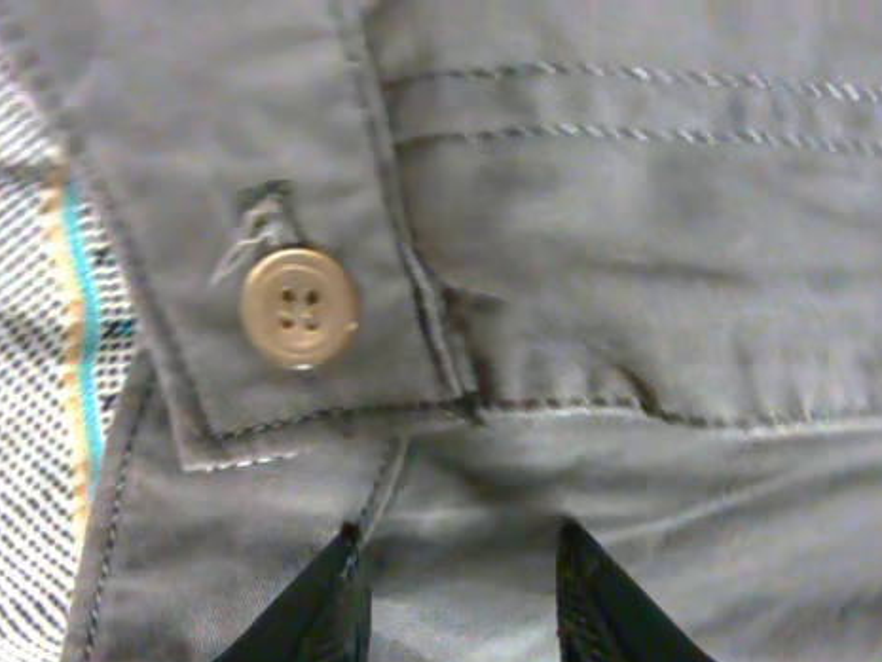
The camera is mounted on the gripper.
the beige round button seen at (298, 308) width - 1.8 centimetres.
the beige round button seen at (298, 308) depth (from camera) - 9.2 centimetres.
